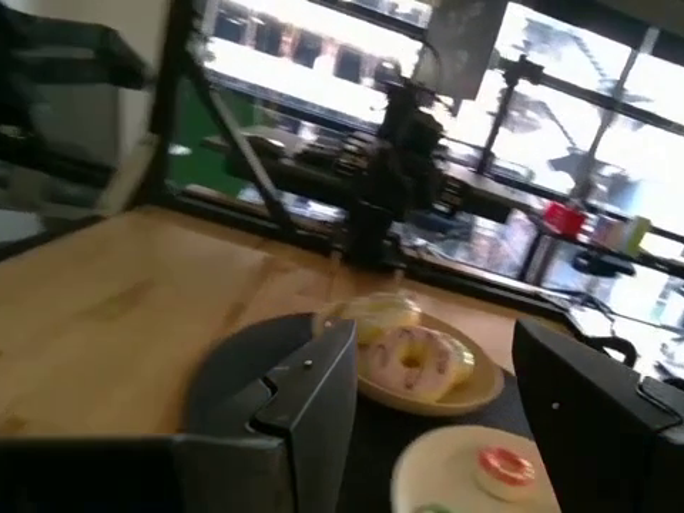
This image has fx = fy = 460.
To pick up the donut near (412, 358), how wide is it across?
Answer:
To grasp the donut near (412, 358), the gripper must open about 90 mm.
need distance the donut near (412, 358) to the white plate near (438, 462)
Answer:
The real-world distance between the donut near (412, 358) and the white plate near (438, 462) is approximately 107 mm.
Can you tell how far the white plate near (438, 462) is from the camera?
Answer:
From where the picture was taken, the white plate near (438, 462) is about 354 mm away.
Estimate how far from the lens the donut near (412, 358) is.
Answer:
By my estimate, the donut near (412, 358) is 439 mm from the camera.
